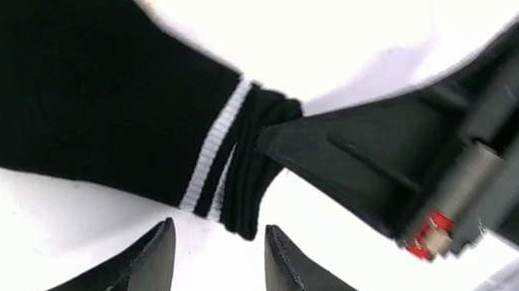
Question: To center the gripper on the black sock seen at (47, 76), go left or right?
(A) left
(B) right
Answer: A

Question: How much approach distance remains between the fingertips and the black sock?
(A) 41 millimeters
(B) 69 millimeters
(C) 25 millimeters
(D) 115 millimeters
Answer: A

